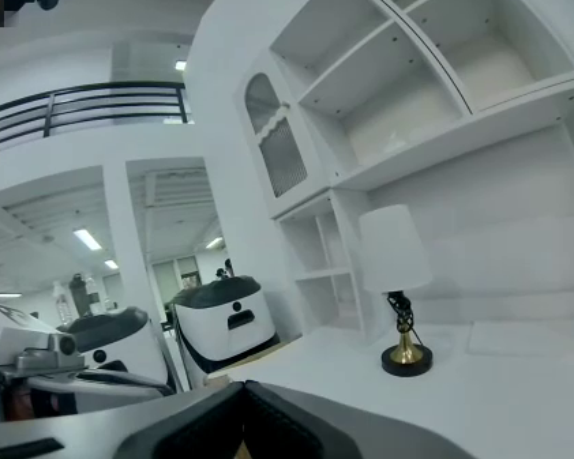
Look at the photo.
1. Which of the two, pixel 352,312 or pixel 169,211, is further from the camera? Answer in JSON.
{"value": "pixel 169,211"}
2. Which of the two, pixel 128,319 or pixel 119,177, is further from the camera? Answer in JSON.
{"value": "pixel 119,177"}
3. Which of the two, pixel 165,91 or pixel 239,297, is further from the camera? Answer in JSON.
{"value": "pixel 165,91"}
